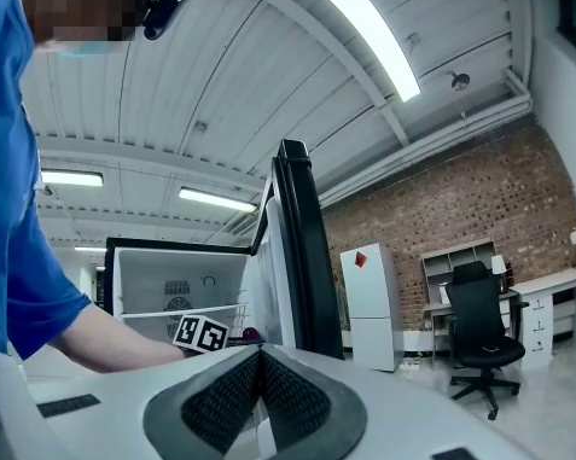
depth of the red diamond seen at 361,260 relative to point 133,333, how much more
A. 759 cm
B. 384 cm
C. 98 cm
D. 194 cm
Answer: D
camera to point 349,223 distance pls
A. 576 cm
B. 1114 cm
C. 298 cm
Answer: C
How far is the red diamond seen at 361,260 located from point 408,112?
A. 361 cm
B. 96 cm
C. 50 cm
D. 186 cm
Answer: D
